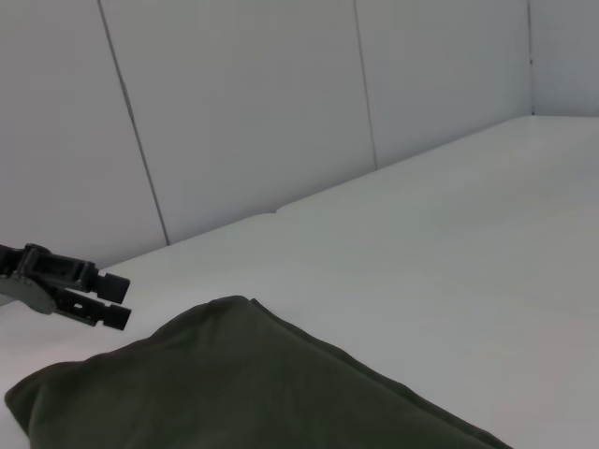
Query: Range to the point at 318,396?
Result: 0.400 m.
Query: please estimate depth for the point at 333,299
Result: 0.540 m.
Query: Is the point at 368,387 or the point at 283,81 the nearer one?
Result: The point at 368,387.
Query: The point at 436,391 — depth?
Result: 0.383 m.
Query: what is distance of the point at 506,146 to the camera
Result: 0.953 m.
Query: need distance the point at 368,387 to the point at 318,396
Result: 0.035 m.
